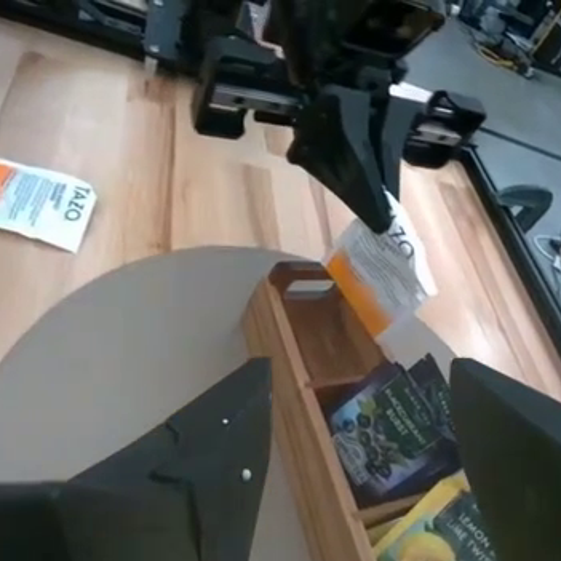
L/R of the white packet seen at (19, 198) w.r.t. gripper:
left
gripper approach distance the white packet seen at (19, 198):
25.7 cm
